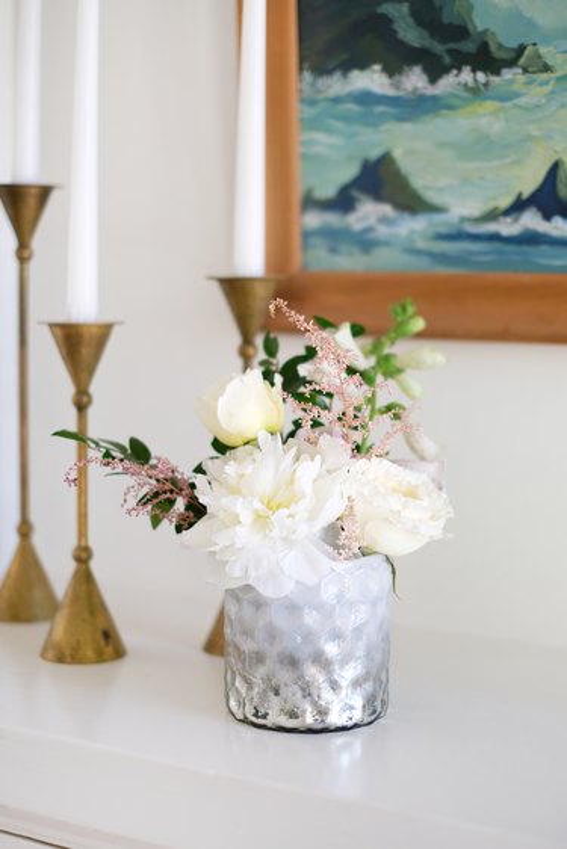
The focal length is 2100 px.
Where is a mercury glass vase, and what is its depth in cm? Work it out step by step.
Location: (312, 651)
Endpoints: (229, 707), (390, 597)
Apparent size = sqrt((390 - 229)^2 + (707 - 597)^2) = 195 px
True size ≈ 11.5 cm
Distance = focal length * true size / apparent size = 2100 * 11.5 / 195 = 123.8 cm
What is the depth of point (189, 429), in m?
1.571
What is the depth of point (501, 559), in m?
1.443
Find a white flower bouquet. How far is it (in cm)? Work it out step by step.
Location: (301, 517)
Endpoints: (289, 728), (313, 321)
Apparent size = sqrt((313 - 289)^2 + (728 - 321)^2) = 408 px
True size ≈ 24.0 cm
Distance = focal length * true size / apparent size = 2100 * 24.0 / 408 = 123.5 cm
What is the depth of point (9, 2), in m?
1.602
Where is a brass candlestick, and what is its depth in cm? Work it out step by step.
Location: (248, 324)
Endpoints: (215, 653), (251, 278)
Apparent size = sqrt((251 - 215)^2 + (653 - 278)^2) = 377 px
True size ≈ 24.9 cm
Distance = focal length * true size / apparent size = 2100 * 24.9 / 377 = 138.7 cm
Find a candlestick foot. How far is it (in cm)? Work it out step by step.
Location: (83, 624)
Endpoints: (82, 662), (83, 562)
Apparent size = sqrt((83 - 82)^2 + (662 - 562)^2) = 100 px
True size ≈ 6.6 cm
Distance = focal length * true size / apparent size = 2100 * 6.6 / 100 = 138.6 cm
